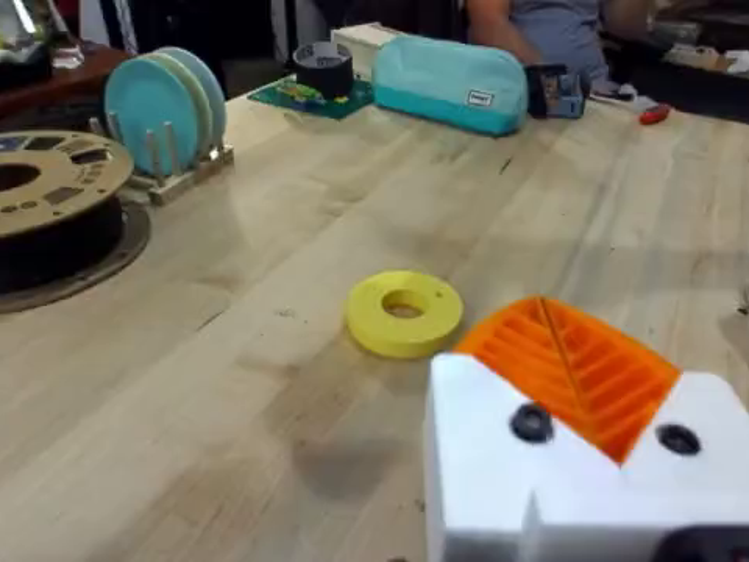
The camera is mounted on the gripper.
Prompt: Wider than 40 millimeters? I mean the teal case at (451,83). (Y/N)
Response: Y

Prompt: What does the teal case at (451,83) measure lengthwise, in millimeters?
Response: Approximately 222 millimeters.

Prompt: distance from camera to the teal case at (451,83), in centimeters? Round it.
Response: Close to 76 centimeters.

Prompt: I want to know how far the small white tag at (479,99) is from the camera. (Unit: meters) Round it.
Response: 0.75 meters.

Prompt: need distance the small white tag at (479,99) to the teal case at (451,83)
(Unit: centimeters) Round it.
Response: Straight line: 5 centimeters.

